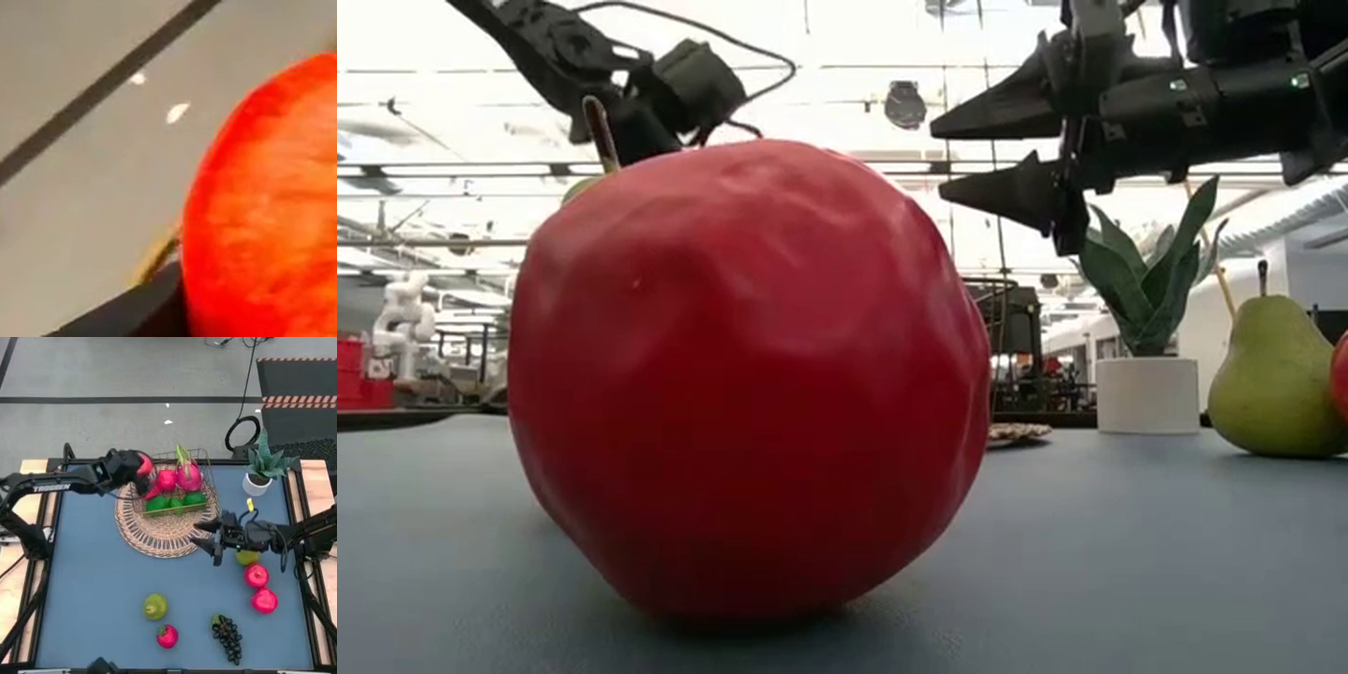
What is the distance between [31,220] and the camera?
150.4cm

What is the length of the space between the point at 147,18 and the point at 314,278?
1664mm

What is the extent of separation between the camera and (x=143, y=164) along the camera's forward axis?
1440 mm

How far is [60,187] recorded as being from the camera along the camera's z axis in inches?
59.76

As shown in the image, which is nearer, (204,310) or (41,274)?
(204,310)

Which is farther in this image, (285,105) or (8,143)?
(8,143)

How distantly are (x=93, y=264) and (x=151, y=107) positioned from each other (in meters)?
0.394

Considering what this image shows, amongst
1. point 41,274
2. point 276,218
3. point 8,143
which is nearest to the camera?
point 276,218

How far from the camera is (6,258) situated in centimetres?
147.8

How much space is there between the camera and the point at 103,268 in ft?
4.417

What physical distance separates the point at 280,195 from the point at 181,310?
0.082ft

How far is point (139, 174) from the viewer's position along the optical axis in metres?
1.432

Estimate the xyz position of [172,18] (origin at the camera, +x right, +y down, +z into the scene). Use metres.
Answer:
(0.017, -0.380, 1.650)

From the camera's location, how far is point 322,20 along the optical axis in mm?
1422

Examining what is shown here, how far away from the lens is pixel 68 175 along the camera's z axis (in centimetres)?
152.5

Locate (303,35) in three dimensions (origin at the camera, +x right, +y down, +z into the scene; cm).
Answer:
(30.8, -30.8, 142.5)

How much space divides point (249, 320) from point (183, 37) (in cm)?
155.0

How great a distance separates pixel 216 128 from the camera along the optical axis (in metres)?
1.402

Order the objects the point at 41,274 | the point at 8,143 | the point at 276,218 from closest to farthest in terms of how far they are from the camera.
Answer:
1. the point at 276,218
2. the point at 41,274
3. the point at 8,143

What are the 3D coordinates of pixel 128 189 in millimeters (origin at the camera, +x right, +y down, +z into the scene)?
(-79, 47, 1423)

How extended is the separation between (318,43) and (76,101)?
24.34 inches

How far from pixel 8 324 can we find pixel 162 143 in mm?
486

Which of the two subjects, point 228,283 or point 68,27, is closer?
point 228,283
